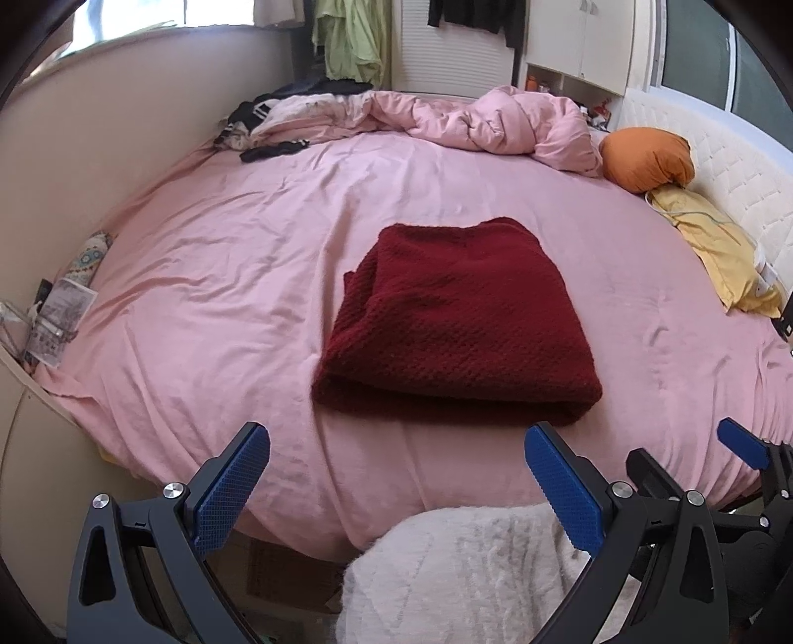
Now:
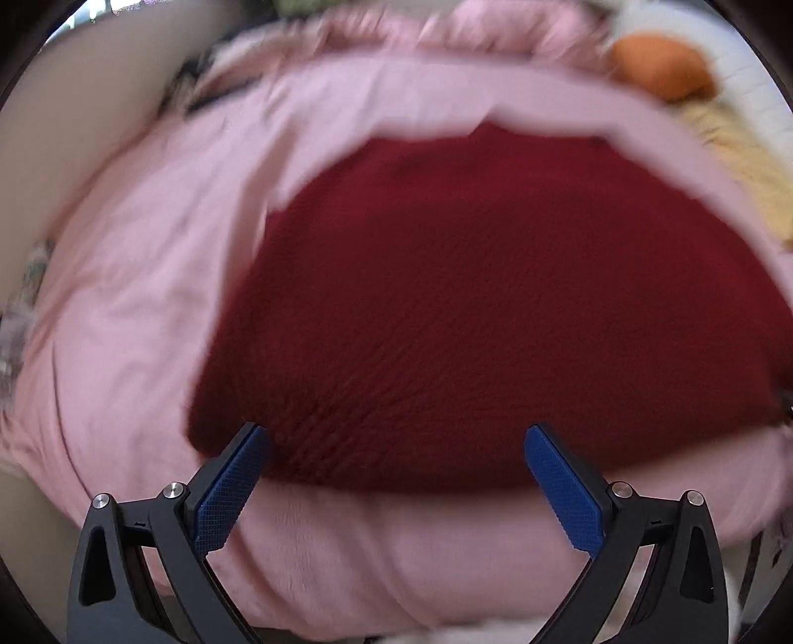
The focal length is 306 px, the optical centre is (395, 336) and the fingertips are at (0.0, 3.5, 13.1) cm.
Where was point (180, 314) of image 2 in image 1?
[282, 322]
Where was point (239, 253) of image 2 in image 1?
[326, 293]
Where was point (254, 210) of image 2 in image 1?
[331, 267]
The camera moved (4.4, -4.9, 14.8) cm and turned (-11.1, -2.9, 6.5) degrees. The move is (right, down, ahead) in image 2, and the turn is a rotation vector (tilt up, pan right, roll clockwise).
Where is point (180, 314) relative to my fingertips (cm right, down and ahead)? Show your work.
In image 1: (282, 322)
Lens distortion: too large to triangulate
Depth ≈ 18.7 cm
Right of the camera ≈ -16.1 cm
Down from the camera ≈ -1.7 cm
Offset = (right, down, depth) - fingertips = (-16.1, -1.7, 18.7) - (0.0, 3.5, 13.1) = (-16.1, -5.2, 5.6) cm
Between the fingers? no
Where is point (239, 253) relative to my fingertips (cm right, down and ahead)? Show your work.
In image 1: (326, 293)
Lens distortion: too large to triangulate
Depth ≈ 21.1 cm
Right of the camera ≈ -12.3 cm
Down from the camera ≈ -6.6 cm
Offset = (right, down, depth) - fingertips = (-12.3, -6.6, 21.1) - (0.0, 3.5, 13.1) = (-12.3, -10.1, 8.0) cm
Between the fingers? no
